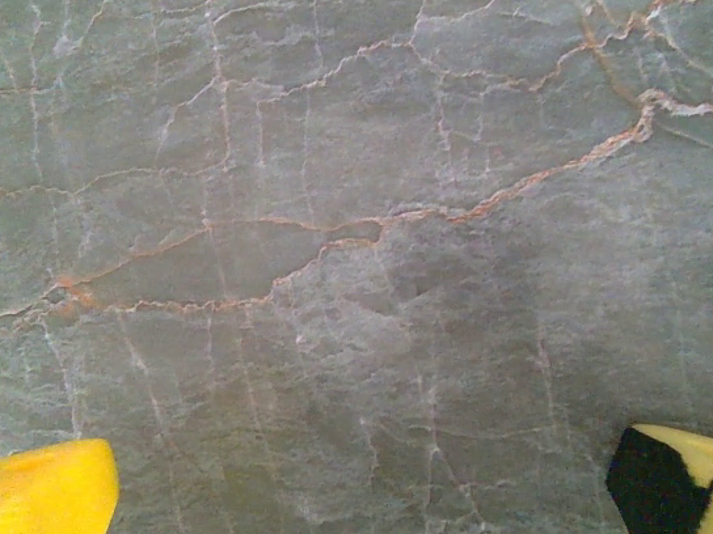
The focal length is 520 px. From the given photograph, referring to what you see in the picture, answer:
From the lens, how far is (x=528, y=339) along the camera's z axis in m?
0.096

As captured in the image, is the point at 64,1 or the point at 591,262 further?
the point at 64,1

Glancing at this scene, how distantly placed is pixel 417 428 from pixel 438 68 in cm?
7.0

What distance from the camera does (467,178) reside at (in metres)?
0.099

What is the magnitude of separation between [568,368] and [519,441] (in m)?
0.017

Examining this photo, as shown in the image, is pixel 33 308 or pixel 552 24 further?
pixel 33 308

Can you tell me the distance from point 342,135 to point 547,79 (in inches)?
1.59

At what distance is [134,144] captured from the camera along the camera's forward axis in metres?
0.112

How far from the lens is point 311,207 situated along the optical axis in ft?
0.343

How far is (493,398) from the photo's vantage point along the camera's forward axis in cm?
9.8

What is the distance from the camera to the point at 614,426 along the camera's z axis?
0.093 meters

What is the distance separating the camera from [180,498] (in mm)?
109

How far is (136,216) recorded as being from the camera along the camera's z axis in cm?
11.2

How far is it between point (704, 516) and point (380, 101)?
8.6 cm

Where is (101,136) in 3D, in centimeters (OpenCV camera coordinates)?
(-5.7, -2.9, 11.4)

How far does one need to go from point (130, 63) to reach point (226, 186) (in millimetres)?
36

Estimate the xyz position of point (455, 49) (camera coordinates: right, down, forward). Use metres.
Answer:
(0.019, -0.043, 0.100)

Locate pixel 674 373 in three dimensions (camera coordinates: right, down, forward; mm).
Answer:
(57, 19, 92)

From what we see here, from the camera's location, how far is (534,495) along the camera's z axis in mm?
96

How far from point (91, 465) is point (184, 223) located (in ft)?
0.162
